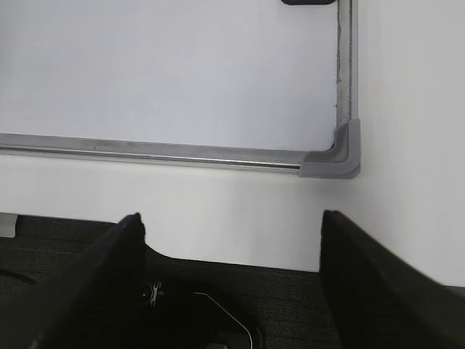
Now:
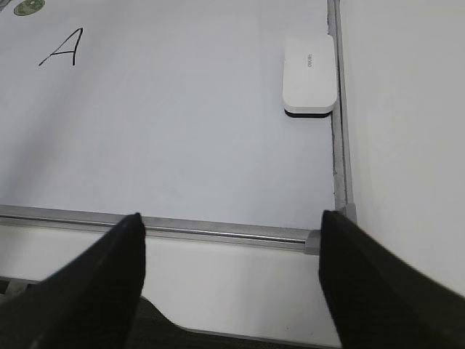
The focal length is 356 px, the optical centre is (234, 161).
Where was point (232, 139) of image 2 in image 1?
[215, 38]
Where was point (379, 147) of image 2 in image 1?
[394, 44]
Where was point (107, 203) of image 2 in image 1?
[74, 125]
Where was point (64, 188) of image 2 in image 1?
[21, 108]
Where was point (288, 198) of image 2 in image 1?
[283, 113]
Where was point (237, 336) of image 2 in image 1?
[228, 264]
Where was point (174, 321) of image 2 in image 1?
[162, 251]
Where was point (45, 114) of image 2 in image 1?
out of view
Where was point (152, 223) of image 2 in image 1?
[127, 148]
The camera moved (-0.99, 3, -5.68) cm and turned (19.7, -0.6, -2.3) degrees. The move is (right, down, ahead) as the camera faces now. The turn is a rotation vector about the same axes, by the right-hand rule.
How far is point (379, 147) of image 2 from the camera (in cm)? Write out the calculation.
In image 1: (394, 44)
Lens distortion: small
Corrected for the turn = (394, 44) rotated by (-19.7, 0.6, 2.3) degrees = (393, 176)
Shift in y = 176 - 147 = 29 px
Pixels from centre = 176 - 161 = 15 px
Depth = (focal length · move down - pixels from centre · move ahead) / shift = (356 · 3 - 15 · (-5.68)) / 29 = (1068 - (-85.2)) / 29 = 1153.2 / 29 = 39.8 cm
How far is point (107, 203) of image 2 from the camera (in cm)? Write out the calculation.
In image 1: (74, 125)
Lens distortion: small
Corrected for the turn = (74, 125) rotated by (-19.7, 0.6, 2.3) degrees = (74, 243)
Shift in y = 243 - 203 = 40 px
Pixels from centre = 243 - 161 = 82 px
Depth = (focal length · move down - pixels from centre · move ahead) / shift = (356 · 3 - 82 · (-5.68)) / 40 = (1068 - (-465.76)) / 40 = 1533.76 / 40 = 38.3 cm
